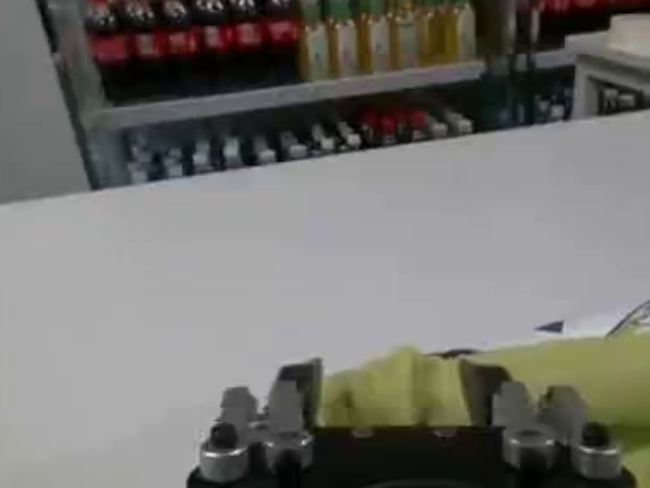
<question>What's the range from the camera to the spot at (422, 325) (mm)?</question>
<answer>333</answer>
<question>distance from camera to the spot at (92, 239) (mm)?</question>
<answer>488</answer>
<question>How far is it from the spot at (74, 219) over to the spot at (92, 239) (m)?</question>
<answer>0.062</answer>
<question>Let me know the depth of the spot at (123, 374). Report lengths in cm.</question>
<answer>32.4</answer>
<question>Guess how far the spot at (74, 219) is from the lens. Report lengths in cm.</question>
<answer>53.4</answer>
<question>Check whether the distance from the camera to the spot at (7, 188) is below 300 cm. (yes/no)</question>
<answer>Yes</answer>
